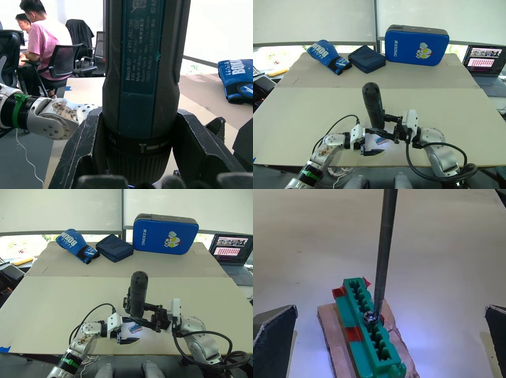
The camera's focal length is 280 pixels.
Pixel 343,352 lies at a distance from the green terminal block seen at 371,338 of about 1.4 cm.
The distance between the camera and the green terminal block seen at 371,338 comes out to 9.7 cm.
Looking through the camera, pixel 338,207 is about 20.4 cm away.
